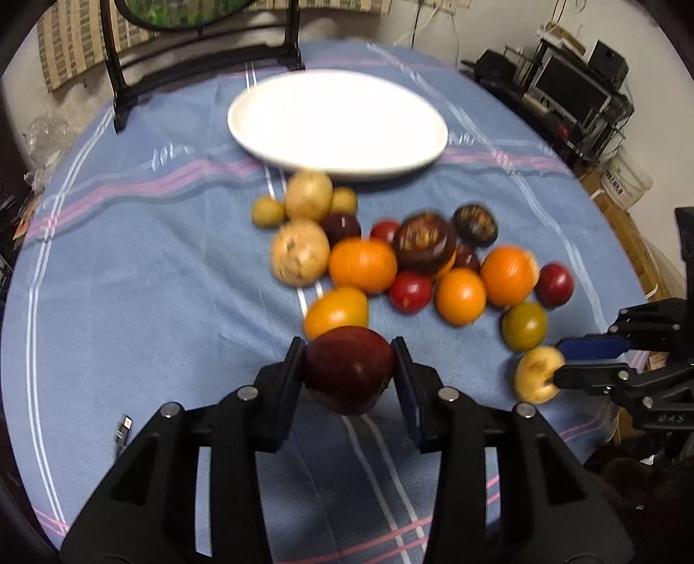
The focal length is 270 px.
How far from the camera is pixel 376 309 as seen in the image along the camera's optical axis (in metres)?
0.184

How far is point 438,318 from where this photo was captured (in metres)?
0.185

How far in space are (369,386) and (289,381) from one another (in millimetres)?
29

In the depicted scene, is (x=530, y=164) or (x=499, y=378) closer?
(x=499, y=378)

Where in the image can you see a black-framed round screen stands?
(203, 39)

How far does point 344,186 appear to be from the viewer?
238mm

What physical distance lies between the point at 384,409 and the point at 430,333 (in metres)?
0.062

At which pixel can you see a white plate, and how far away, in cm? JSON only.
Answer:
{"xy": [338, 116], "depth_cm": 29.4}

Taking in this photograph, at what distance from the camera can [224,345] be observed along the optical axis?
6.07 inches

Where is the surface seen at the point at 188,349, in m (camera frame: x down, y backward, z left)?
(0.049, -0.149, 0.105)

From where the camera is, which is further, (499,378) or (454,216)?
(454,216)

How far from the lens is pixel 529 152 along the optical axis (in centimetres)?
33.4

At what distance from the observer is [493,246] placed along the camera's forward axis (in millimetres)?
227

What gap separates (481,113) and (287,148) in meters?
0.368

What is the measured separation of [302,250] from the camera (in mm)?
165

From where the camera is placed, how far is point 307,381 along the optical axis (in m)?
0.104

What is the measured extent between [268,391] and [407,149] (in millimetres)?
283

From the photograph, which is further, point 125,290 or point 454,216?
point 454,216

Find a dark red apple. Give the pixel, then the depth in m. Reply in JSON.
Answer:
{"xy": [347, 372], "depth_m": 0.093}

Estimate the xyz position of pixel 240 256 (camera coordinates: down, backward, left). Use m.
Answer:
(-0.014, -0.189, 0.080)
